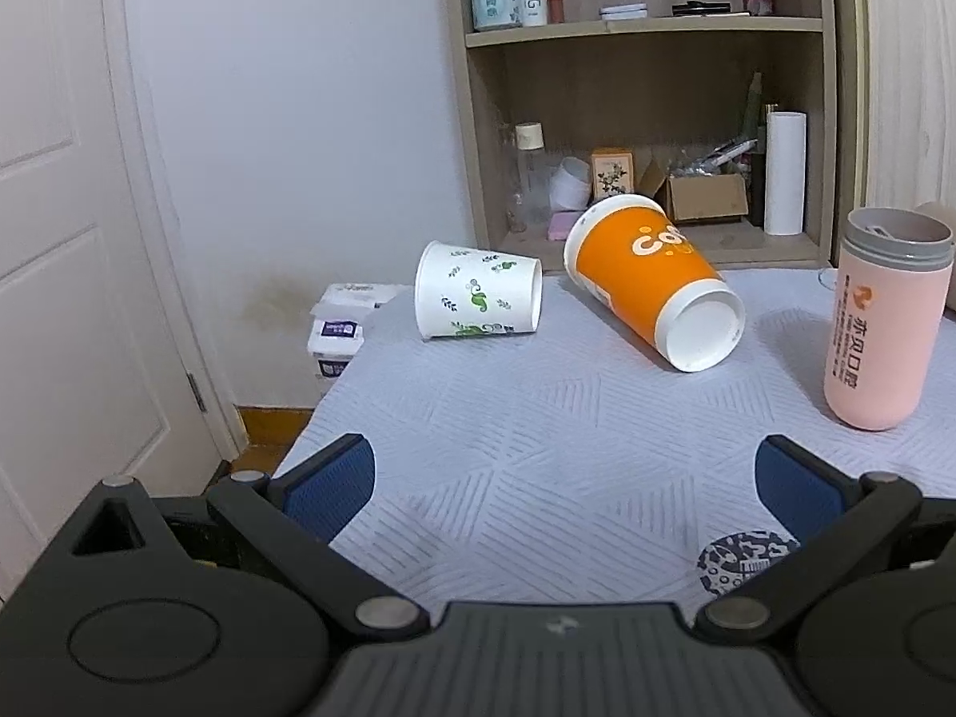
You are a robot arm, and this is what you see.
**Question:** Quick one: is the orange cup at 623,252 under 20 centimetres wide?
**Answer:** Yes.

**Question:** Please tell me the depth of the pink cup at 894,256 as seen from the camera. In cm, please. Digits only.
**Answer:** 24.7

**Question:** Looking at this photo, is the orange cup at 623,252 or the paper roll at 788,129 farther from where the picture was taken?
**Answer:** paper roll

